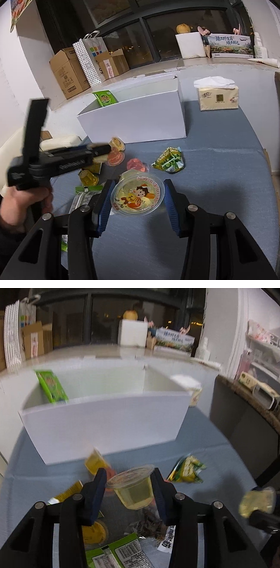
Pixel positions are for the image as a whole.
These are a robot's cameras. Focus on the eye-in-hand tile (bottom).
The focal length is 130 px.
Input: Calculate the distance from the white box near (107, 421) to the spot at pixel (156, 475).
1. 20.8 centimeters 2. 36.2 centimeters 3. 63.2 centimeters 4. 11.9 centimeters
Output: 4.
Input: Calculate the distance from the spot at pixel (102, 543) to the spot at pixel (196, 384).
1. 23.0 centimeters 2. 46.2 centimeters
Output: 2.
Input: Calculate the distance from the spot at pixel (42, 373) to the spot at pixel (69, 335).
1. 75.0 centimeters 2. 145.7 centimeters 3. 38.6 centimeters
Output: 1.
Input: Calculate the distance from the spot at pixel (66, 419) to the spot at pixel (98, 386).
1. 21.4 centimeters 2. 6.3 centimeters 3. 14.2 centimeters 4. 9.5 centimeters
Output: 1.
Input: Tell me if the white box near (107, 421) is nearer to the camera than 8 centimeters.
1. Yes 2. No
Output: 2.
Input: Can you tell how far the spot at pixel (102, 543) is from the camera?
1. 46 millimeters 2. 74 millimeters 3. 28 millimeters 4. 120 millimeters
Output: 4.
